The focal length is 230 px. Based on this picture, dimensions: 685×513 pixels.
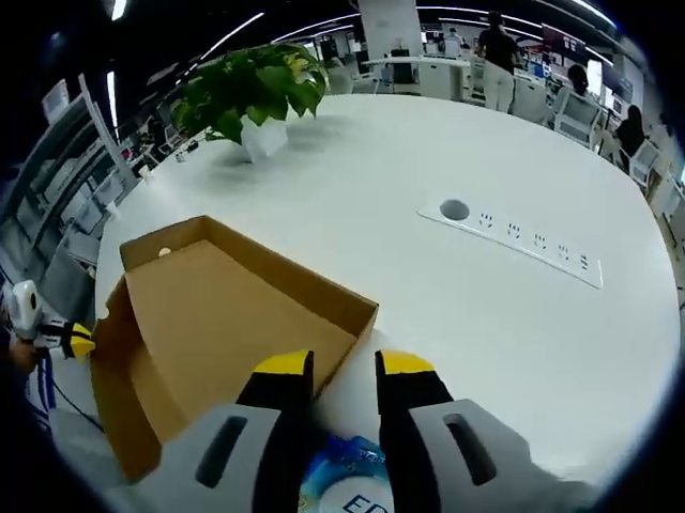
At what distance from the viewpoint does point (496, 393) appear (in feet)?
0.434

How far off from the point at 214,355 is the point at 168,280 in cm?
13.4

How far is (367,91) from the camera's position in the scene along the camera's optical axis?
204.8 centimetres

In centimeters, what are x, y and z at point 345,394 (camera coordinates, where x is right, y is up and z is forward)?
(0.1, -12.2, 16.6)

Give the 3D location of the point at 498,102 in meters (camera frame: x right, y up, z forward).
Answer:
(1.571, 1.533, 1.501)

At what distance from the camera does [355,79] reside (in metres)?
2.061

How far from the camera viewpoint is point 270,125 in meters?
0.443

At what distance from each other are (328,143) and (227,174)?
263 mm

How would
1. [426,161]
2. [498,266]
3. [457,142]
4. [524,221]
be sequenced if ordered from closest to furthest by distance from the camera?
[498,266], [524,221], [426,161], [457,142]

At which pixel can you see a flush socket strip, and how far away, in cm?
(514,241), 22.0 cm

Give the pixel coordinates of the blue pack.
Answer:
(348, 477)

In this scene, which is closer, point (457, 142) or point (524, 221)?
point (524, 221)

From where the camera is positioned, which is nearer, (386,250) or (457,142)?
(386,250)

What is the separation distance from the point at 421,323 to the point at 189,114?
0.556 m

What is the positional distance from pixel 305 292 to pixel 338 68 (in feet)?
17.313

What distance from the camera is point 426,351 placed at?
175mm

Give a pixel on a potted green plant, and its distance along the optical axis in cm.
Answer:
(253,91), 33.2 cm

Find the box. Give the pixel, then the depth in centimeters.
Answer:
[214,322], 17.9 centimeters

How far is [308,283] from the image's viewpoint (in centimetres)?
20.2

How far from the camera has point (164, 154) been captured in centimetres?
342.0

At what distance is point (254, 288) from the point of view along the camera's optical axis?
0.231 metres
